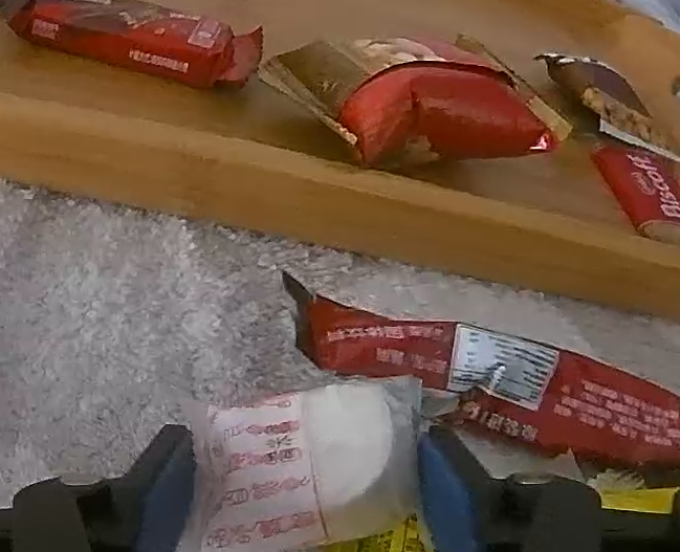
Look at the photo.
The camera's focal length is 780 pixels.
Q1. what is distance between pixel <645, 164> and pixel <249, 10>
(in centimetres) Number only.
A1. 17.4

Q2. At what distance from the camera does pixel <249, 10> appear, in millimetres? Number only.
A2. 308

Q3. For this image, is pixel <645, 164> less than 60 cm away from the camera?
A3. yes

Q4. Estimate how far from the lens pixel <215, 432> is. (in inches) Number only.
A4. 5.5

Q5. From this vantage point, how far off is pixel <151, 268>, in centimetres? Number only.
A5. 20.5

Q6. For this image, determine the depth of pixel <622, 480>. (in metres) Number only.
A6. 0.198

